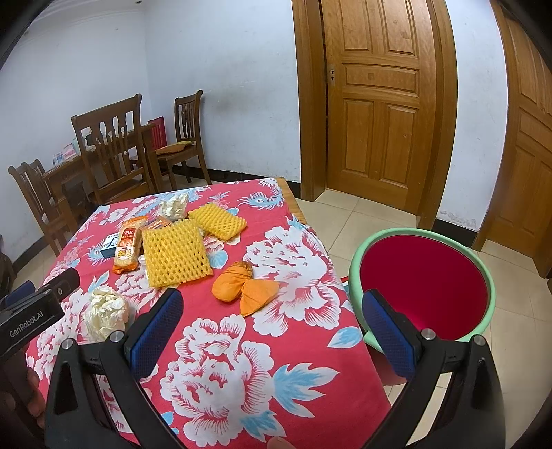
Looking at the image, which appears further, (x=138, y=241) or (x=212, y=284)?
(x=138, y=241)

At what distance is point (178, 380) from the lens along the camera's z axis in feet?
0.474

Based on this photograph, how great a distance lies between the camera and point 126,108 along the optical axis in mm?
769

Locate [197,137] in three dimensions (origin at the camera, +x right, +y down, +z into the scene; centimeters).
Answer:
(-67.7, -80.3, 166.4)

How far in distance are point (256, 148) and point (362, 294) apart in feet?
5.088

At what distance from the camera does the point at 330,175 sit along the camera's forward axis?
1635 millimetres

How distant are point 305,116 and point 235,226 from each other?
1194mm

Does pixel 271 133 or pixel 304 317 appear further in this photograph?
pixel 271 133

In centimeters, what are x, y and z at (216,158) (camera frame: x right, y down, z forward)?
(-55.1, -67.0, 188.3)

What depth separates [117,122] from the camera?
2.636ft

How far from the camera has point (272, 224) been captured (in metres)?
0.348

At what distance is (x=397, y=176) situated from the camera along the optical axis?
51.11 inches

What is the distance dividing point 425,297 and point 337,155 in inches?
53.94

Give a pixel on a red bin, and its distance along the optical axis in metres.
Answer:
(423,287), 0.357 metres

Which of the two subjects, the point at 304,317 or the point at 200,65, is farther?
the point at 200,65

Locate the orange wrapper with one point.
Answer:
(246,287)

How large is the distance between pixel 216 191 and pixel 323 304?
1.218ft

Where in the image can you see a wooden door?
[380,100]

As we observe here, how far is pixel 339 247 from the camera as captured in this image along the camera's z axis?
3.686 ft

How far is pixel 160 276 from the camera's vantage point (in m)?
0.228
